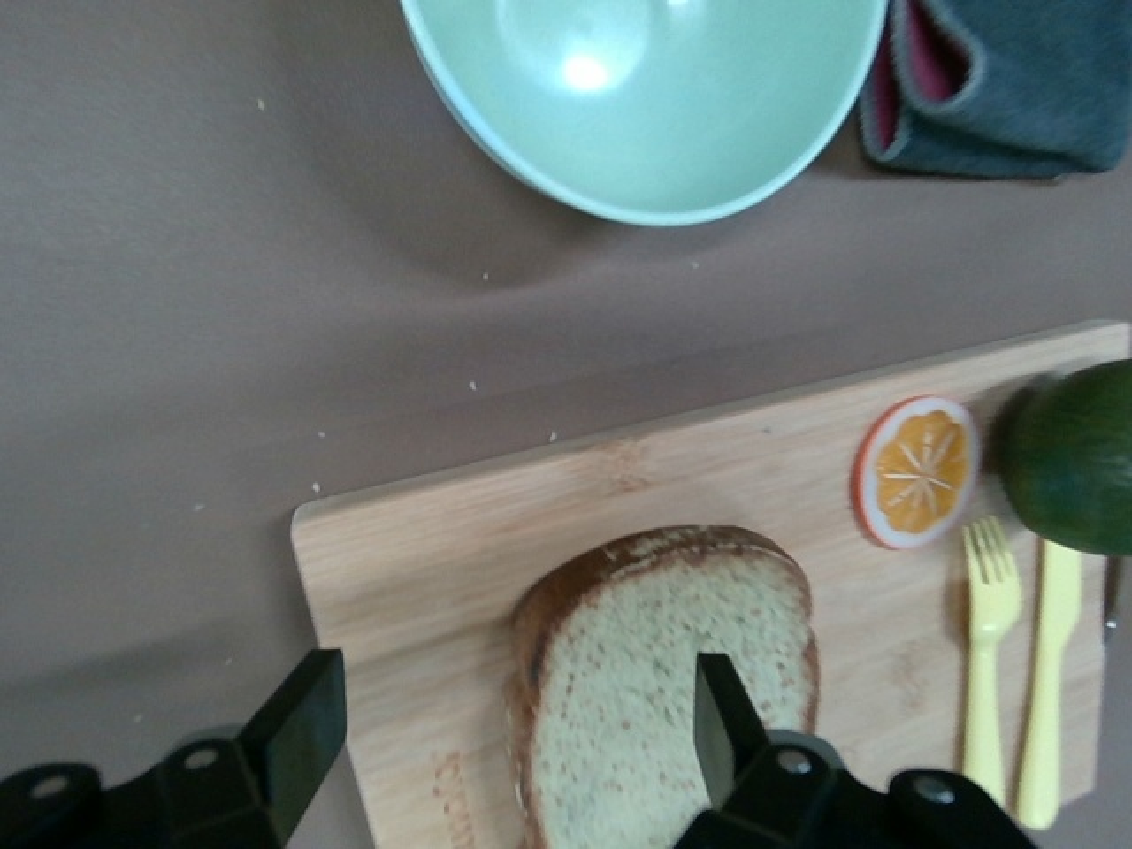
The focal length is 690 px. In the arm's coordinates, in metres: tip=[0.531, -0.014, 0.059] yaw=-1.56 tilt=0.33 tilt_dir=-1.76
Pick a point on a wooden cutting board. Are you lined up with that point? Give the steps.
Wooden cutting board: pixel (443, 531)
Going straight down, the gripper lands at: (482, 596)
Error right in the picture ~ -0.011 m
Error up in the picture ~ 0.023 m
Picture right, in the arm's axes = (cos(yaw), sin(yaw)) = (cos(-1.56), sin(-1.56)) = (0.011, -1.000)
Picture up, in the arm's axes = (-sin(yaw), cos(yaw)) = (1.000, 0.011)
Move = error right * picture right + error up * picture up = -0.011 * (0.011, -1.000) + 0.023 * (1.000, 0.011) = (0.023, 0.011) m
New position = tip + move = (0.531, -0.014) + (0.023, 0.011) = (0.554, -0.003) m
Distance to move = sqrt(0.023**2 + 0.011**2) = 0.025 m
Lined up (within 0.02 m)? 0.025 >= 0.02, so no
